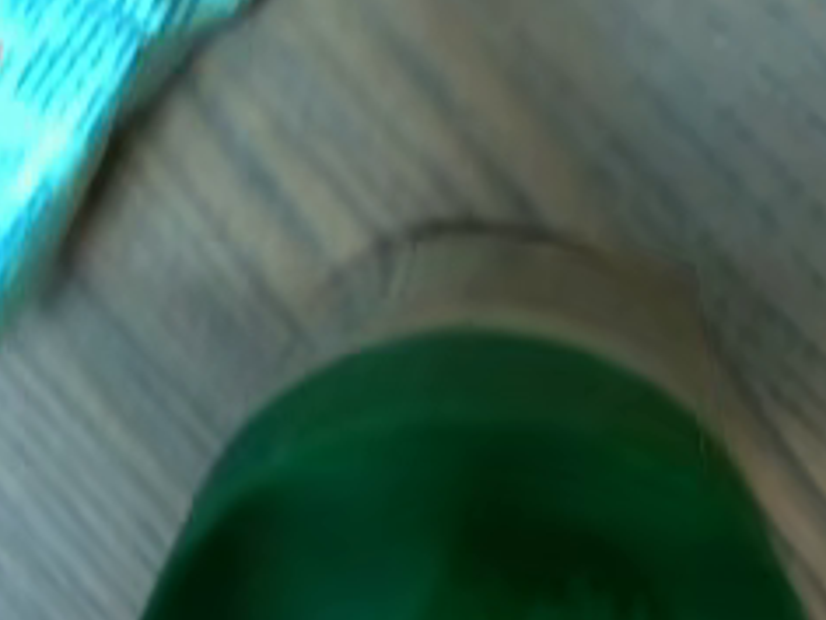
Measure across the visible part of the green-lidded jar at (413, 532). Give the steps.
Physical size ~ 5.3 cm
Edges: (183, 532), (764, 532)
Size in pixels = 764 - 183 = 581 px
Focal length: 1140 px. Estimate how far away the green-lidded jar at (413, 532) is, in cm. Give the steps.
Distance from the camera = focal length * physical size / size in pixels = 1140 * 5.3 / 581 = 10.4 cm
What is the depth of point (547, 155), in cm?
18.0
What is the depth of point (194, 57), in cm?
17.9
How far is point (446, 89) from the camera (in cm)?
17.9
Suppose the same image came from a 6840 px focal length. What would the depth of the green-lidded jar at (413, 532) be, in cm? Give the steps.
Distance from the camera = focal length * physical size / size in pixels = 6840 * 5.3 / 581 = 62.4 cm
